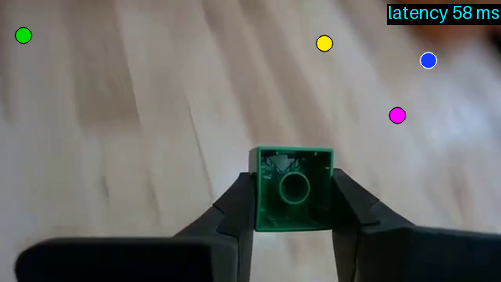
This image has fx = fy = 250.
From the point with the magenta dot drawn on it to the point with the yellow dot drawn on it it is 11.3 cm.
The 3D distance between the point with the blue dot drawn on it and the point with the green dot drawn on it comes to 42.9 cm.
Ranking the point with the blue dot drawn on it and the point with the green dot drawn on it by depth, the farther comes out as the point with the blue dot drawn on it.
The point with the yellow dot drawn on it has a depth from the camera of 28.7 cm.
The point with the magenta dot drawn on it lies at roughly 27.1 cm from the camera.
